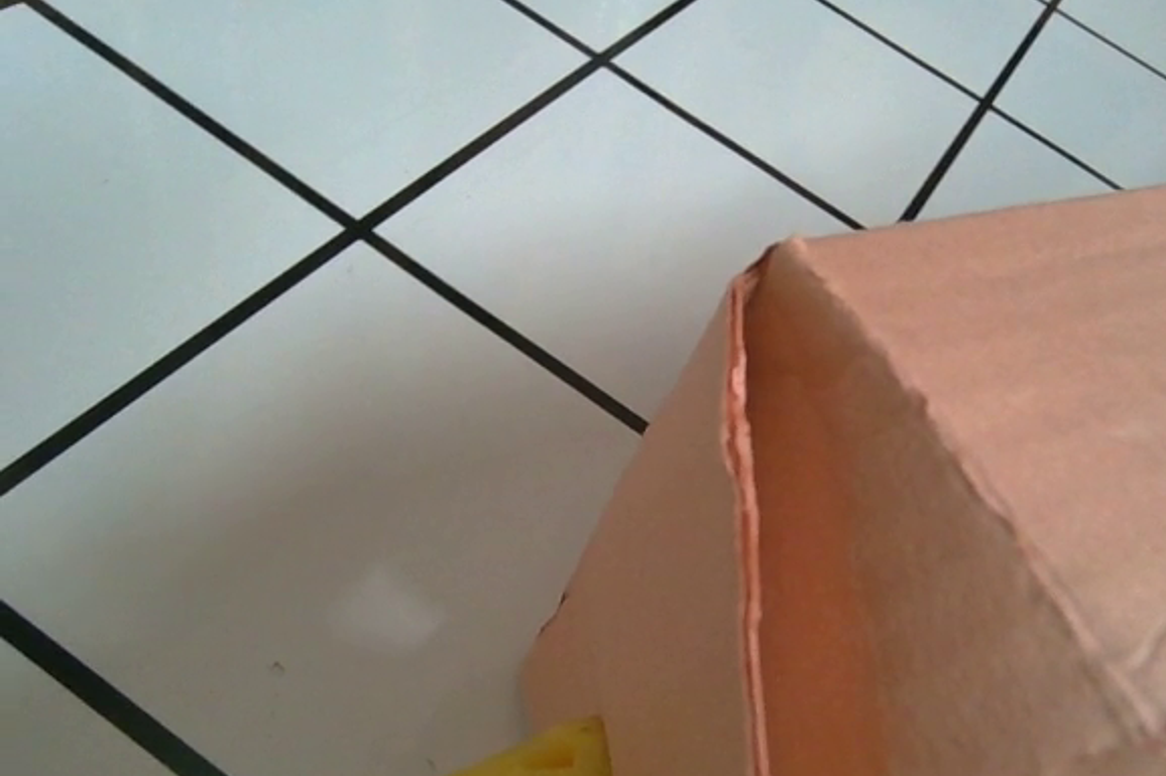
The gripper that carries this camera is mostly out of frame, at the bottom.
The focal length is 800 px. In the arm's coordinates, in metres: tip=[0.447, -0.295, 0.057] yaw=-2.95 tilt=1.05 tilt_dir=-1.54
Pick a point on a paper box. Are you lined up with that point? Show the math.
Paper box: at (949, 504)
Going straight down, the gripper lands at: (653, 758)
Error right in the image ≈ 0.009 m
Error up in the image ≈ 0.008 m
Image right, in the arm's axes = (cos(yaw), sin(yaw)) = (cos(-2.95), sin(-2.95)) = (-0.982, -0.190)
Image up, in the arm's axes = (-sin(yaw), cos(yaw)) = (0.190, -0.982)
Move = error right * image right + error up * image up = 0.009 * (-0.982, -0.190) + 0.008 * (0.190, -0.982) = (-0.007, -0.010) m
New position = tip + move = (0.447, -0.295) + (-0.007, -0.010) = (0.440, -0.305) m
Length of the move = sqrt((-0.007)^2 + (-0.010)^2) = 0.012 m
Lined up (within 0.02 m)? 0.012 < 0.02, so yes
